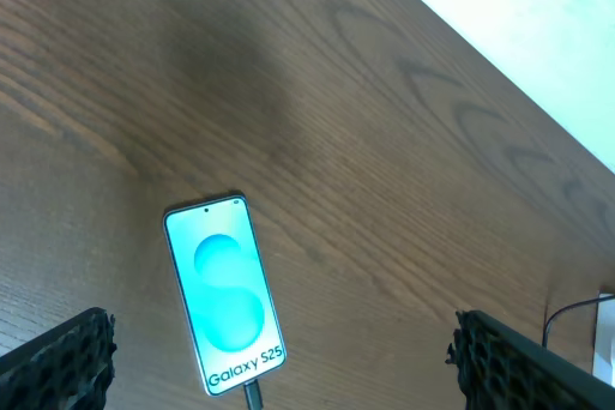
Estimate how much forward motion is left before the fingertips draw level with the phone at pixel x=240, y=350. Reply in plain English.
Looking down the gripper's axis, the fingertips are behind the phone at pixel x=240, y=350 by 15.2 cm.
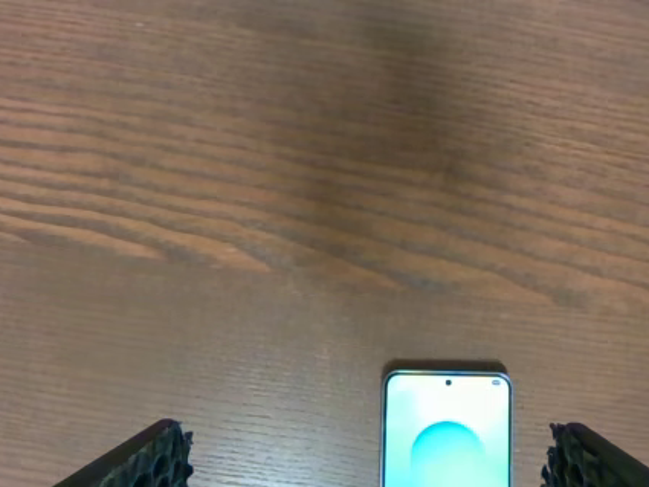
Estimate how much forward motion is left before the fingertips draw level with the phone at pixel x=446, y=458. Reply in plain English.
Looking down the gripper's axis, the fingertips are behind the phone at pixel x=446, y=458 by 12.2 cm.
